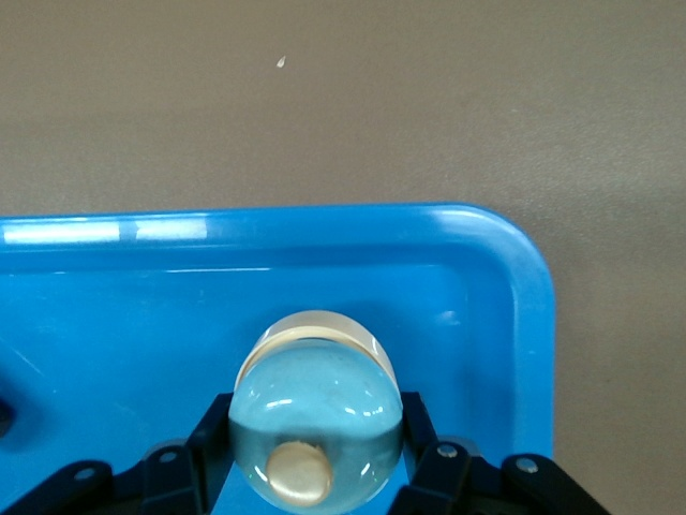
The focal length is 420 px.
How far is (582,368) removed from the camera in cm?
17.5

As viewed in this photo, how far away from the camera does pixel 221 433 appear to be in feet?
0.44

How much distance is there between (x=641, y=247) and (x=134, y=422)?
23.5 centimetres

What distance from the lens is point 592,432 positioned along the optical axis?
17.7 cm

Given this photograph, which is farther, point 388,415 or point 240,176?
point 240,176

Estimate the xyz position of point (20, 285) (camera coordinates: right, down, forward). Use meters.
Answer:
(-0.149, 0.012, 0.189)

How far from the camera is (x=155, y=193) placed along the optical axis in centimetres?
18.3

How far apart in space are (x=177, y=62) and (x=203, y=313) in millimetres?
109

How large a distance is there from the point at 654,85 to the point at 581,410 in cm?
13.6

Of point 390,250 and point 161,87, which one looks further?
point 161,87

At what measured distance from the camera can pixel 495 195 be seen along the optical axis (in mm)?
172

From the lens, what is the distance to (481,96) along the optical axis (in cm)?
16.9

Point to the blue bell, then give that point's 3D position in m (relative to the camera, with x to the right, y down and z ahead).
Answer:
(315, 414), at (-0.009, 0.046, 0.122)

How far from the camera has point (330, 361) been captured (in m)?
0.13

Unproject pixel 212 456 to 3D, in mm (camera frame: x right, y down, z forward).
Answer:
(-40, 60, 125)

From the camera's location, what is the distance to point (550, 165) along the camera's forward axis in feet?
0.55

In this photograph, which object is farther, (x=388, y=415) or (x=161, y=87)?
(x=161, y=87)

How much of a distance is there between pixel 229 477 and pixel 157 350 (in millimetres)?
68
